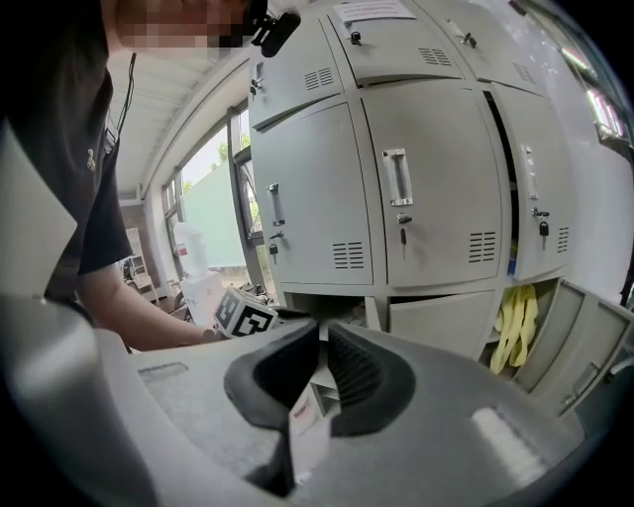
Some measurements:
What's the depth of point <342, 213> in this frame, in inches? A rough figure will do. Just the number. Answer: 13
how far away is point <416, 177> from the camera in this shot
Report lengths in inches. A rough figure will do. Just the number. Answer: 9
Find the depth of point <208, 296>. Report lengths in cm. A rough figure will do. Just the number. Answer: 109
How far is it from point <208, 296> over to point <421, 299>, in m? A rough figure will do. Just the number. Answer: 1.47
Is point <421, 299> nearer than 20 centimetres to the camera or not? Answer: nope
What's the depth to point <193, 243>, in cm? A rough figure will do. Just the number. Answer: 103
